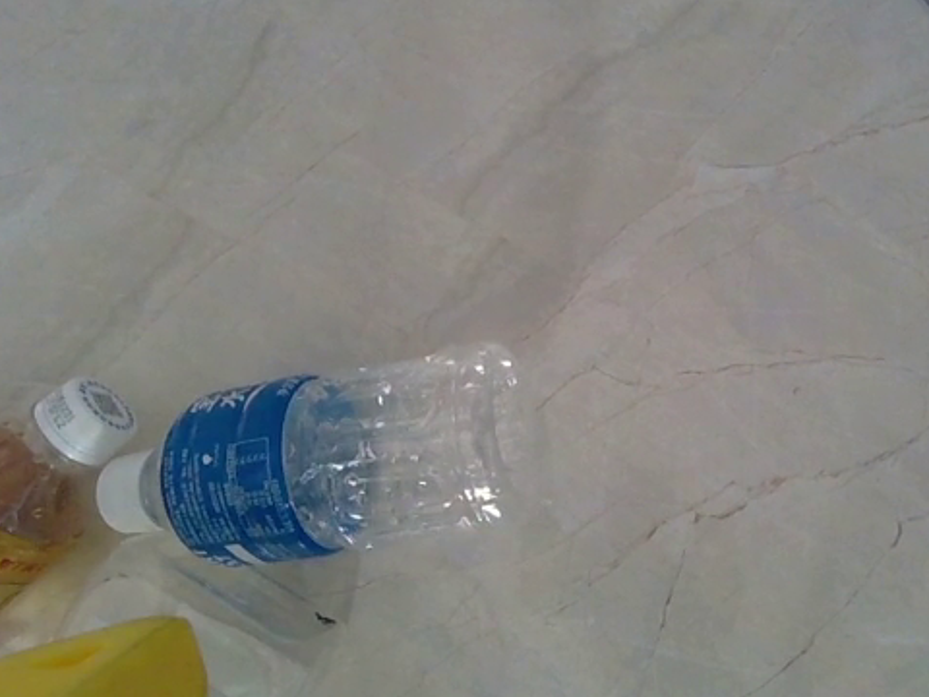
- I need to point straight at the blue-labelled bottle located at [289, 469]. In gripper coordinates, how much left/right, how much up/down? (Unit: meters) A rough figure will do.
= left: 0.09, down: 0.06
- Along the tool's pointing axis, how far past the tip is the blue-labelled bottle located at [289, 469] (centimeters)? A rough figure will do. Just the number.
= 13
